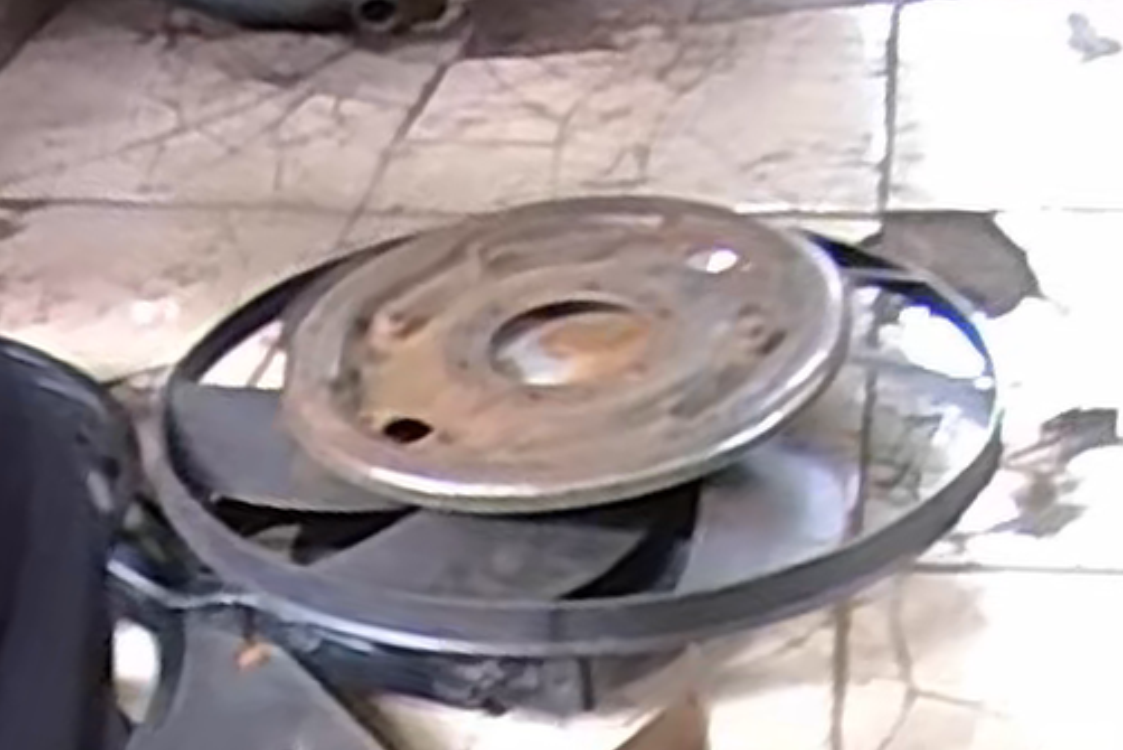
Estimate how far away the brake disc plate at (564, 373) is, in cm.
94.6
